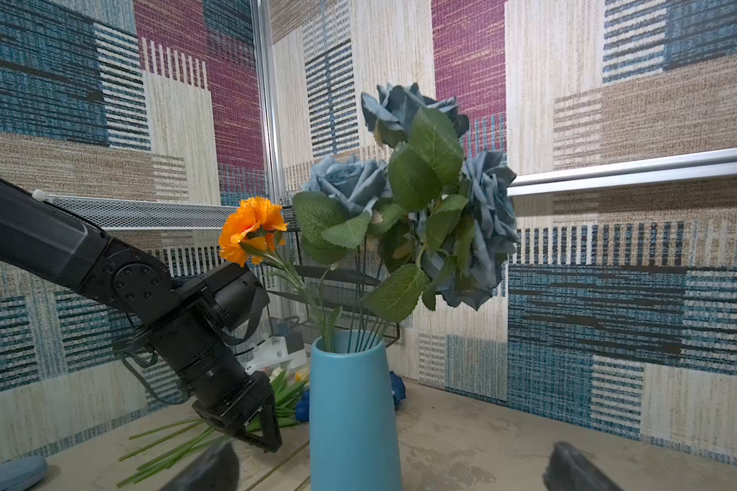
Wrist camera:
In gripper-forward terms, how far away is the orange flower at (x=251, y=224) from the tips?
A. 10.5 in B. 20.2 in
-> A
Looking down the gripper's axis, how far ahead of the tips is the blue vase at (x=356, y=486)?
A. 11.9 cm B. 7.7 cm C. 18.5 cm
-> A
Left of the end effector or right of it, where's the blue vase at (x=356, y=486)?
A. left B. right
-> A
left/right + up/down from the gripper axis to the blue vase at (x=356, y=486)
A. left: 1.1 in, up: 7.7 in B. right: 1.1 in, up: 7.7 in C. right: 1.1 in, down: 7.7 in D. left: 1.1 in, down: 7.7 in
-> D
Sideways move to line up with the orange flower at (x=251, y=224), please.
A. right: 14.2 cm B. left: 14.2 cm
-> B
